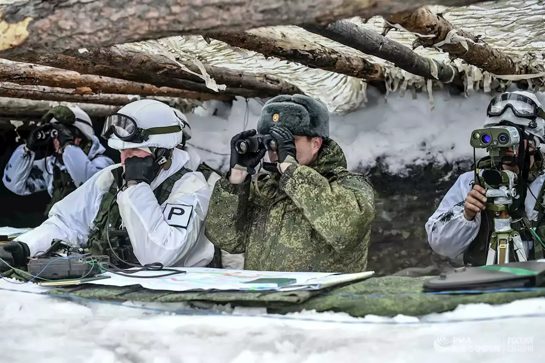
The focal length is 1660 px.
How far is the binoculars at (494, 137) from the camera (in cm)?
565.4
